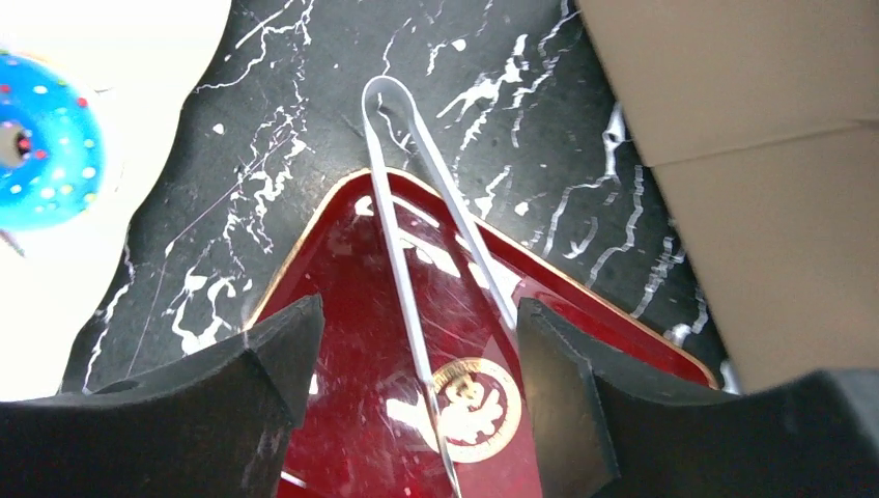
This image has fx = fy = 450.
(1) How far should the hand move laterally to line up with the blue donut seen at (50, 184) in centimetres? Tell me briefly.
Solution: 14.0 centimeters left or so.
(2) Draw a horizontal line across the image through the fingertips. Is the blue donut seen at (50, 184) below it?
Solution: No.
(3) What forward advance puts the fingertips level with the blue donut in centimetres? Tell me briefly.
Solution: 4.8 centimeters more.
